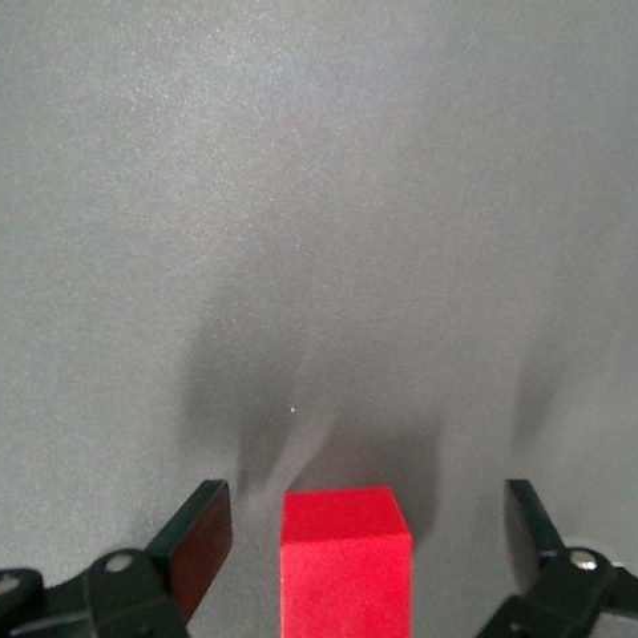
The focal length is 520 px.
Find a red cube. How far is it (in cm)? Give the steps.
Pixel: (347, 545)
Opposite edges: (281, 562), (410, 562)
Size in the image = 410 − 281 = 129 px
True size ≈ 3.3 cm
Depth = focal length × true size / size in the image = 520 × 3.3 / 129 = 13.3 cm
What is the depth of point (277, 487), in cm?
16.5
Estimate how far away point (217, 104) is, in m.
0.16
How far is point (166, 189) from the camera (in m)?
0.15
